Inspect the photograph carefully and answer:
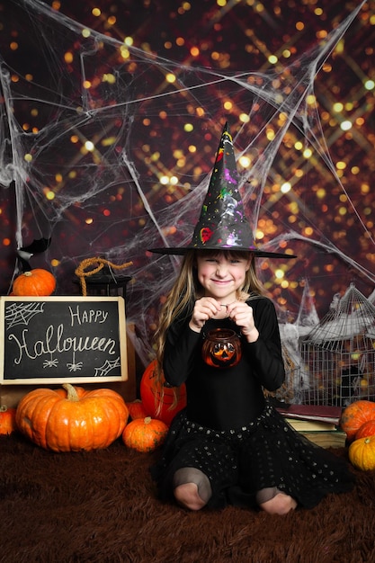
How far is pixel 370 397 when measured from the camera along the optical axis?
3049 millimetres

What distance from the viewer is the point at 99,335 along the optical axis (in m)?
2.75

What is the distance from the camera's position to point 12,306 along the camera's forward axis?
8.88ft

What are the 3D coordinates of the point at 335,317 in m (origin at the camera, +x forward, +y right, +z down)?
(3.06, 0.78, 0.19)

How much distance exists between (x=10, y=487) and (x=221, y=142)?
4.71 ft

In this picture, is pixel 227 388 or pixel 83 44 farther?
pixel 83 44

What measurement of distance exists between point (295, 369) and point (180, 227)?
96 cm

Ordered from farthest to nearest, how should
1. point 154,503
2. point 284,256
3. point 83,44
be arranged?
point 83,44 → point 284,256 → point 154,503

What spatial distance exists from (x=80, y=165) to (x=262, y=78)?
1059 mm

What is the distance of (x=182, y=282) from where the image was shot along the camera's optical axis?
2.24m

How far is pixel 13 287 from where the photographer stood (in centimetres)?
281

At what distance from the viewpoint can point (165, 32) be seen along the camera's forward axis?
3031mm

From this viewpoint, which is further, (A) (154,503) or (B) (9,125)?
(B) (9,125)

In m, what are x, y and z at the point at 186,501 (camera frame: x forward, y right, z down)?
(1.82, 0.00, 0.69)

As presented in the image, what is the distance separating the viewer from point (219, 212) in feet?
6.77

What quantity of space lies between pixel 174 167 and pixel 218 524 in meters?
1.91

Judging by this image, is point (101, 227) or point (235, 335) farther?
point (101, 227)

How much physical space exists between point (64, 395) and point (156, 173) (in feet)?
4.17

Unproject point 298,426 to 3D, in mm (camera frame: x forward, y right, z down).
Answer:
(2414, 459, 603)

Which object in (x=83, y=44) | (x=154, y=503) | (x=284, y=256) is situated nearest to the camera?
(x=154, y=503)

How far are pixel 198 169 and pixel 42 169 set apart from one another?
822 millimetres

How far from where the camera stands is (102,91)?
10.0ft

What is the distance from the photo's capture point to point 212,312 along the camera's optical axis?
6.40 feet
